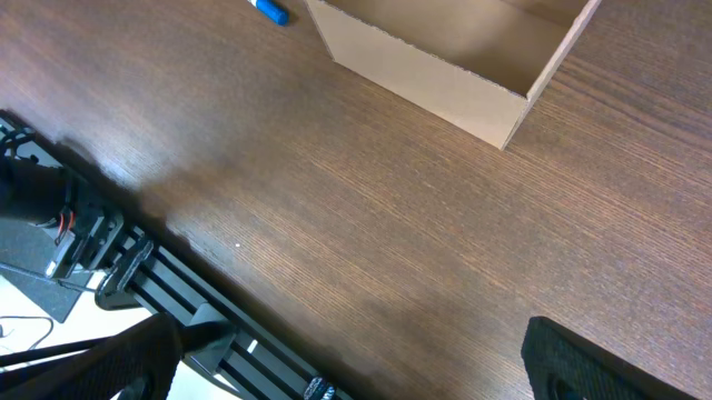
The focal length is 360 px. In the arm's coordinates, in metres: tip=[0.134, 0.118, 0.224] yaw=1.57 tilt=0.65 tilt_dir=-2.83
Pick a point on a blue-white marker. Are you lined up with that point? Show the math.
Blue-white marker: at (283, 18)
Where the gripper would land if lowered vertically: (412, 285)
Error right in the image: about -0.134 m
Error up in the image: about 0.283 m
Image right, in the arm's axes = (cos(yaw), sin(yaw)) = (cos(1.57), sin(1.57)) = (0.001, 1.000)
Image up, in the arm's axes = (-sin(yaw), cos(yaw)) = (-1.000, 0.001)
Move = error right * image right + error up * image up = -0.134 * (0.001, 1.000) + 0.283 * (-1.000, 0.001) = (-0.283, -0.134) m
Target = tip + move = (0.134, 0.118) + (-0.283, -0.134) = (-0.149, -0.016) m
Length of the move = sqrt((-0.283)^2 + (-0.134)^2) = 0.313 m
Lined up (within 0.02 m)? 0.313 >= 0.02, so no
